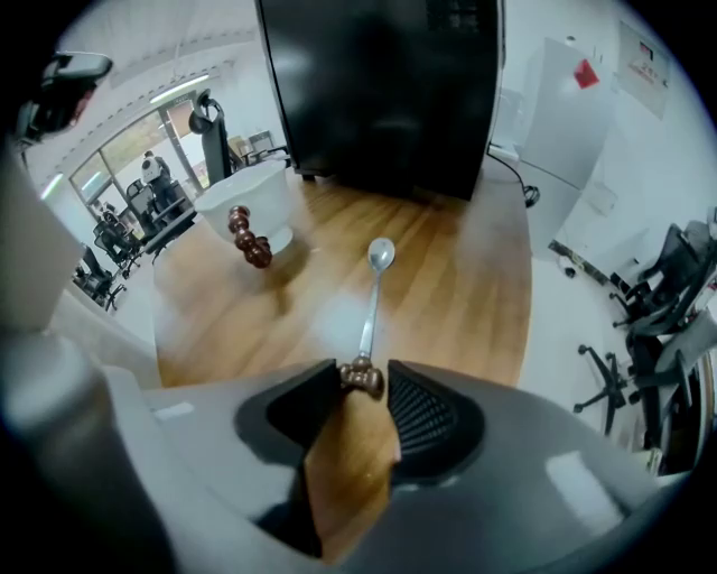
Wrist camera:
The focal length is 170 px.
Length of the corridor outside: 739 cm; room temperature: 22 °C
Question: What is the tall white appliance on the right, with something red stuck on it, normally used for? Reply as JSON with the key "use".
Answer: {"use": "keeping food and drinks cold"}

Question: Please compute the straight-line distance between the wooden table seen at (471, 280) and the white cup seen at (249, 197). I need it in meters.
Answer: 0.209

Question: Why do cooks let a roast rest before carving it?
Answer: So it keeps its juices.

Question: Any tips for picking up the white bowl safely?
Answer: Grip it gently and keep it level.

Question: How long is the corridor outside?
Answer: The corridor outside is 739 cm long.

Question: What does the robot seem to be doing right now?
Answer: It seems to be gripping a spoon by its brown, beaded handle on the table.

